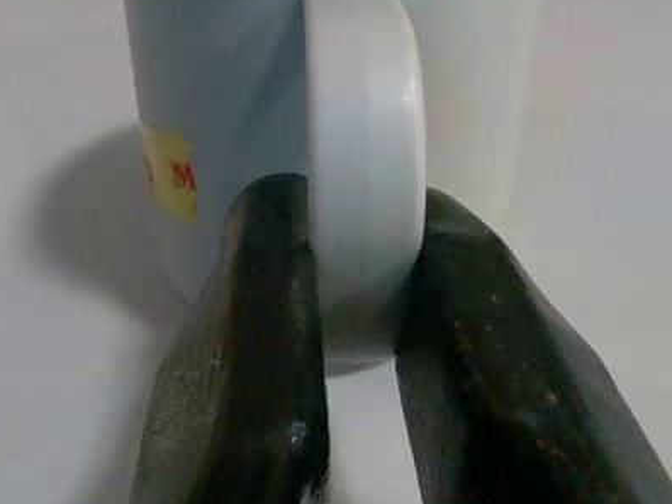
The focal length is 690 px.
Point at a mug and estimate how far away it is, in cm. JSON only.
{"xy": [331, 19], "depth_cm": 8.5}
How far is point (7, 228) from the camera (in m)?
0.171
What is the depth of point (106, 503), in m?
0.112
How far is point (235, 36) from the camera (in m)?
0.108
